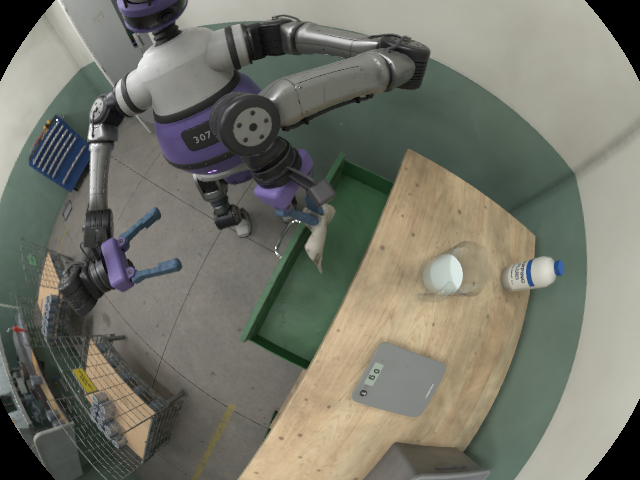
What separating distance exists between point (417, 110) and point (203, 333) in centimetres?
175.8

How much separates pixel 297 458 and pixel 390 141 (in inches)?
47.82

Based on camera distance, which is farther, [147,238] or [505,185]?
[147,238]

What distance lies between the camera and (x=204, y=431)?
3.397 ft

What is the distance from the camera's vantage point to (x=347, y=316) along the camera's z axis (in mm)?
484

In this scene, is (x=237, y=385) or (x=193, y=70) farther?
(x=237, y=385)

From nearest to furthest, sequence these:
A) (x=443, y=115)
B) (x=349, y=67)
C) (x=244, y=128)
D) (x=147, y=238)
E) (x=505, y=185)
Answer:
(x=244, y=128) < (x=349, y=67) < (x=443, y=115) < (x=505, y=185) < (x=147, y=238)

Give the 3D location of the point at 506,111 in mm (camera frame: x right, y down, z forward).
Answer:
(608, -419, 422)

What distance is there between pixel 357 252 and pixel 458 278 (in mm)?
324

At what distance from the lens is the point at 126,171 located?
1.616m

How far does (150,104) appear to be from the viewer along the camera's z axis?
1.164ft

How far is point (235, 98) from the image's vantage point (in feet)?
0.544

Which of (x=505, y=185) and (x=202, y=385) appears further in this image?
(x=202, y=385)

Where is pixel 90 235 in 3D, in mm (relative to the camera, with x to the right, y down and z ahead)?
(-329, -6, 182)

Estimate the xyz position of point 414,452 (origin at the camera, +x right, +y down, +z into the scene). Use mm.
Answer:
(251, 564, 330)

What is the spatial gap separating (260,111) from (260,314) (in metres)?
0.500

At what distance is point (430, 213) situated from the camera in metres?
0.559

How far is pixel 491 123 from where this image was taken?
0.501 meters

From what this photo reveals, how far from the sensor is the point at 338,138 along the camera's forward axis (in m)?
1.014

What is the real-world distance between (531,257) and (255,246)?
1.541m

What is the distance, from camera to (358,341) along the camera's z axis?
0.468 metres

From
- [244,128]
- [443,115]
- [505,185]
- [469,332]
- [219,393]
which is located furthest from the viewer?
[219,393]

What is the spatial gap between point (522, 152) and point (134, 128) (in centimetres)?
361.4
